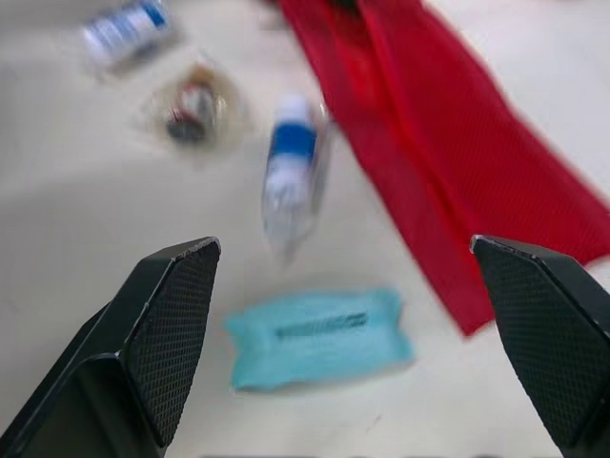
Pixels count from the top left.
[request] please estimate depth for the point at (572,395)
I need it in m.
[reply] About 0.064 m.
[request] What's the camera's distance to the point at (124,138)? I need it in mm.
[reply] The camera is 247 mm from the point at (124,138).
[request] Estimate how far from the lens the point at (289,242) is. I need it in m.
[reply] The point at (289,242) sits about 0.232 m away.
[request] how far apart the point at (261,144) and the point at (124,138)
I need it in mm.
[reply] Estimated: 91 mm.
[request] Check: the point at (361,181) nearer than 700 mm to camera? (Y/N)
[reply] Y
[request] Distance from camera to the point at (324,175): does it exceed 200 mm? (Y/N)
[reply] Y
